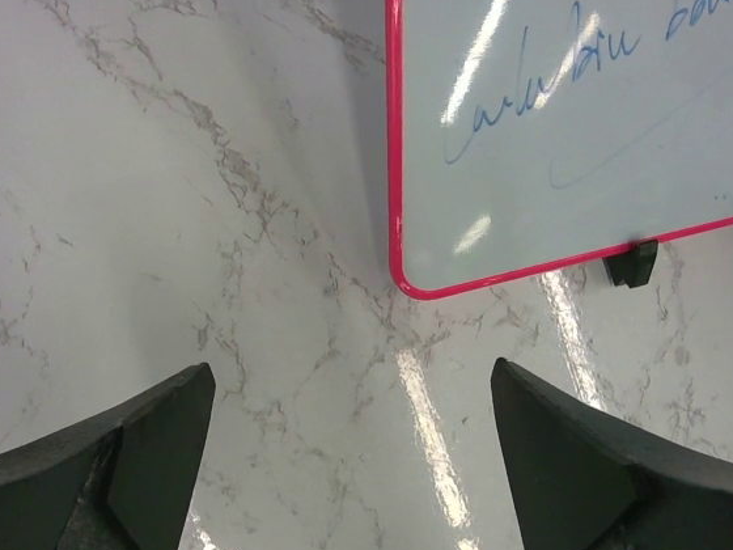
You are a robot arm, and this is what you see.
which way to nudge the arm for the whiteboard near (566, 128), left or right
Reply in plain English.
Aligning the TCP with the whiteboard near (566, 128) requires a shift to the right.
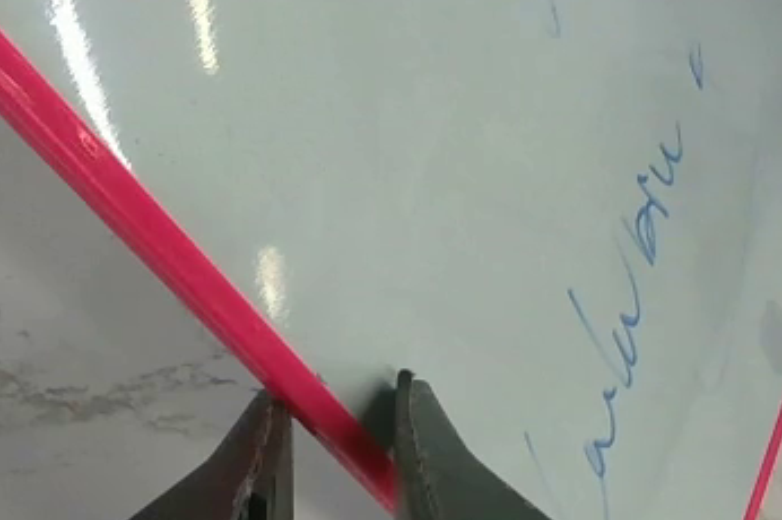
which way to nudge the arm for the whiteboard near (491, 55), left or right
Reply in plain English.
Aligning the TCP with the whiteboard near (491, 55) requires a shift to the right.
